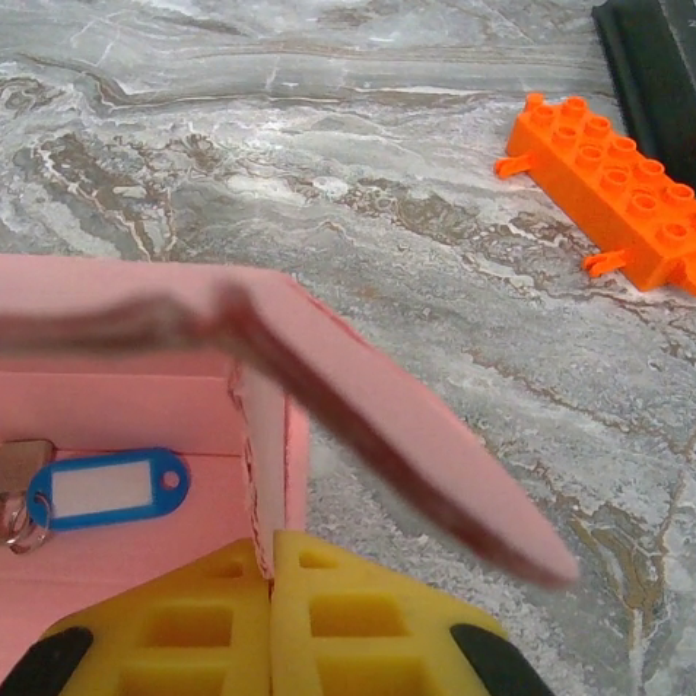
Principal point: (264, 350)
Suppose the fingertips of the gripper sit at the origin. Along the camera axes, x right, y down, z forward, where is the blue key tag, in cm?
[-3.8, 0.3, 7.1]
